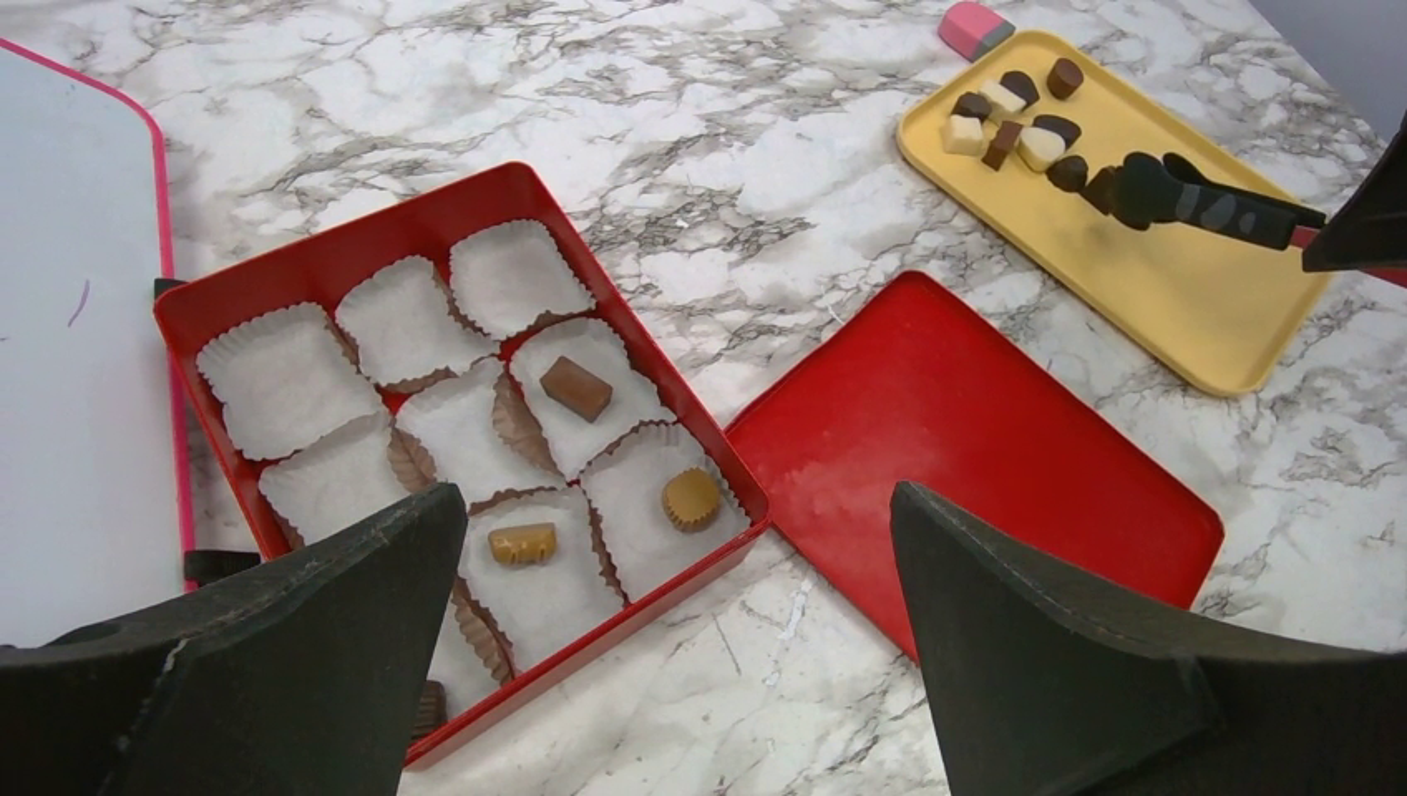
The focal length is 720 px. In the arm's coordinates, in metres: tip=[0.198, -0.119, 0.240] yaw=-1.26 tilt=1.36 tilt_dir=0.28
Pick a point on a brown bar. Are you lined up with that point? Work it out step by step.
Brown bar: at (573, 388)
Where the gripper would land if lowered vertically: (632, 665)
Gap right in the picture ≈ -0.039 m
Gap up in the picture ≈ 0.140 m
Picture right, in the arm's axes = (cos(yaw), sin(yaw)) = (cos(-1.26), sin(-1.26)) = (0.306, -0.952)
Picture up, in the arm's axes = (-sin(yaw), cos(yaw)) = (0.952, 0.306)
Move = gap right × picture right + gap up × picture up = -0.039 × (0.306, -0.952) + 0.140 × (0.952, 0.306) = (0.121, 0.080) m
New position = tip + move = (0.198, -0.119) + (0.121, 0.080) = (0.319, -0.039) m
Distance to move = √(0.121² + 0.080²) = 0.145 m
Lined up (within 0.02 m)? 0.145 ≥ 0.02, so no
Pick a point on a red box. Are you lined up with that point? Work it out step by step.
Red box: at (319, 266)
Where the gripper would land if lowered vertically: (632, 665)
Gap right in the picture ≈ -0.176 m
Gap up in the picture ≈ 0.192 m
Picture right, in the arm's axes = (cos(yaw), sin(yaw)) = (cos(-1.26), sin(-1.26)) = (0.306, -0.952)
Picture up, in the arm's axes = (-sin(yaw), cos(yaw)) = (0.952, 0.306)
Move = gap right × picture right + gap up × picture up = -0.176 × (0.306, -0.952) + 0.192 × (0.952, 0.306) = (0.129, 0.226) m
New position = tip + move = (0.198, -0.119) + (0.129, 0.226) = (0.327, 0.107) m
Distance to move = √(0.129² + 0.226²) = 0.260 m
Lined up (within 0.02 m)? 0.260 ≥ 0.02, so no
